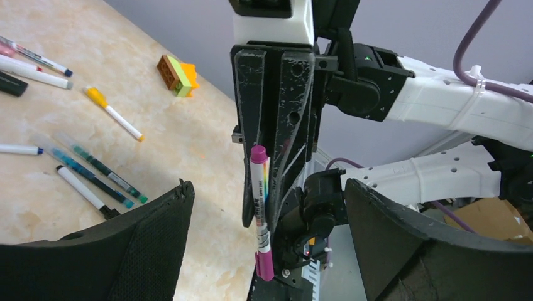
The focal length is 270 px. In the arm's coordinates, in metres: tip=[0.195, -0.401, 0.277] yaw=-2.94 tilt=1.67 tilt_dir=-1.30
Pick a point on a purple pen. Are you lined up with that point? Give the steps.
Purple pen: at (259, 160)
Where the gripper would land if lowered straight down: below the image
Gap right in the image ≈ -0.004 m
Gap up in the image ≈ 0.022 m
Image right, in the arm's axes = (cos(yaw), sin(yaw)) = (cos(-2.94), sin(-2.94)) = (-0.980, -0.200)
Image up, in the arm's axes = (-sin(yaw), cos(yaw)) = (0.200, -0.980)
Move = gap right × image right + gap up × image up = -0.004 × (-0.980, -0.200) + 0.022 × (0.200, -0.980) = (0.008, -0.021) m
Target = tip + move = (0.195, -0.401) + (0.008, -0.021) = (0.203, -0.422) m
Length of the move = √(0.008² + (-0.021)²) = 0.022 m
Lined up (within 0.02 m)? 0.022 ≥ 0.02, so no
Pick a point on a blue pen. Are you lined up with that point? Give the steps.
Blue pen: at (39, 139)
Where the gripper would land if lowered straight down: below the image
Gap right in the image ≈ -0.174 m
Gap up in the image ≈ 0.155 m
Image right, in the arm's axes = (cos(yaw), sin(yaw)) = (cos(-2.94), sin(-2.94)) = (-0.980, -0.200)
Image up, in the arm's axes = (-sin(yaw), cos(yaw)) = (0.200, -0.980)
Move = gap right × image right + gap up × image up = -0.174 × (-0.980, -0.200) + 0.155 × (0.200, -0.980) = (0.202, -0.117) m
Target = tip + move = (0.195, -0.401) + (0.202, -0.117) = (0.397, -0.518) m
Length of the move = √(0.202² + (-0.117)²) = 0.233 m
Lined up (within 0.02 m)? 0.233 ≥ 0.02, so no
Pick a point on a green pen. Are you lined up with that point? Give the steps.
Green pen: at (60, 136)
Where the gripper would land if lowered straight down: below the image
Gap right in the image ≈ -0.160 m
Gap up in the image ≈ 0.171 m
Image right, in the arm's axes = (cos(yaw), sin(yaw)) = (cos(-2.94), sin(-2.94)) = (-0.980, -0.200)
Image up, in the arm's axes = (-sin(yaw), cos(yaw)) = (0.200, -0.980)
Move = gap right × image right + gap up × image up = -0.160 × (-0.980, -0.200) + 0.171 × (0.200, -0.980) = (0.191, -0.136) m
Target = tip + move = (0.195, -0.401) + (0.191, -0.136) = (0.386, -0.537) m
Length of the move = √(0.191² + (-0.136)²) = 0.234 m
Lined up (within 0.02 m)? 0.234 ≥ 0.02, so no
